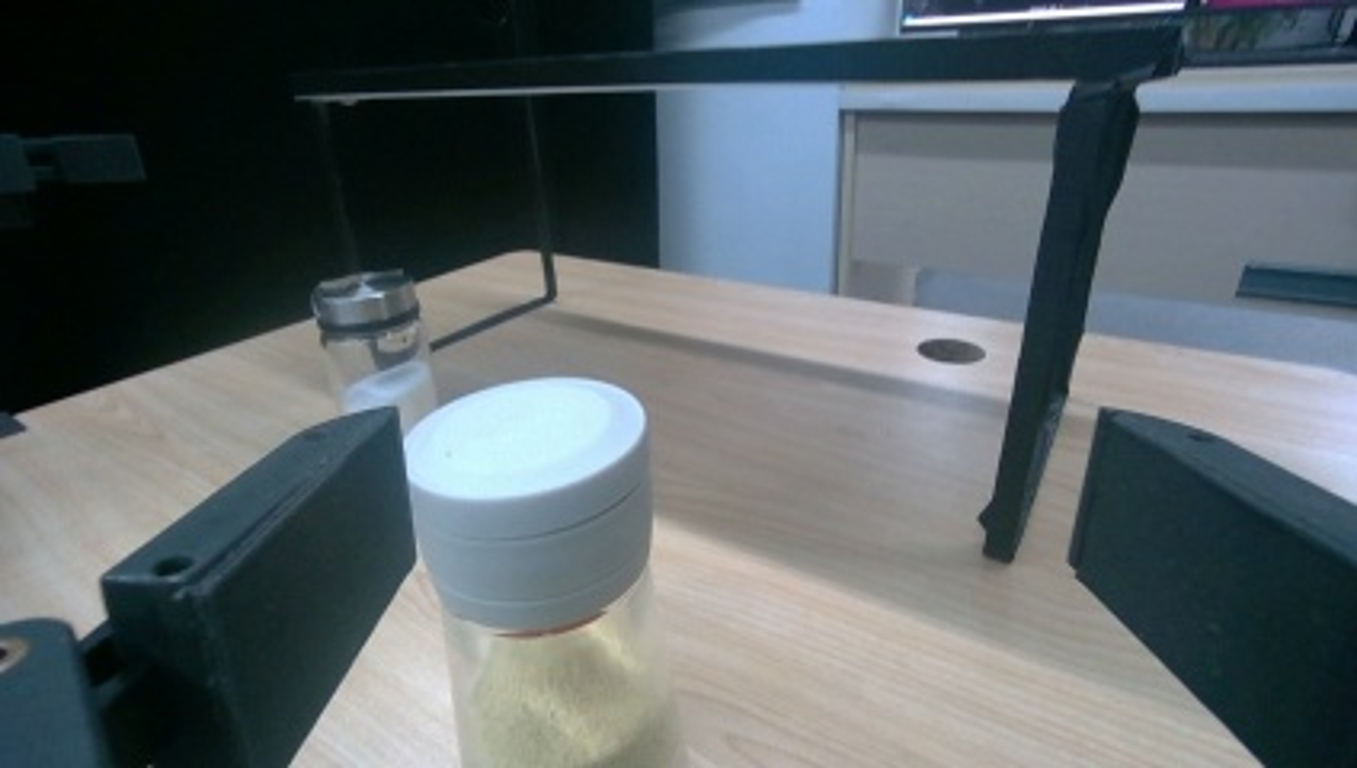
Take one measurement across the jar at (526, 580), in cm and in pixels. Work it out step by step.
Actual span ≈ 4.9 cm
Edges: (437, 591), (647, 567)
Apparent span = √((647 - 437)² + (591 - 567)²) = 211 px
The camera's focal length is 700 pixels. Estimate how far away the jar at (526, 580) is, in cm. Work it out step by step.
Depth = focal length · actual span / apparent span = 700 · 4.9 / 211 = 16.3 cm
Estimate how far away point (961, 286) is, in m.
2.53
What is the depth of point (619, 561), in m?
0.16
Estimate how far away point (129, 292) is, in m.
0.89
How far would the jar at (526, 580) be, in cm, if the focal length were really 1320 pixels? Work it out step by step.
Depth = focal length · actual span / apparent span = 1320 · 4.9 / 211 = 30.7 cm
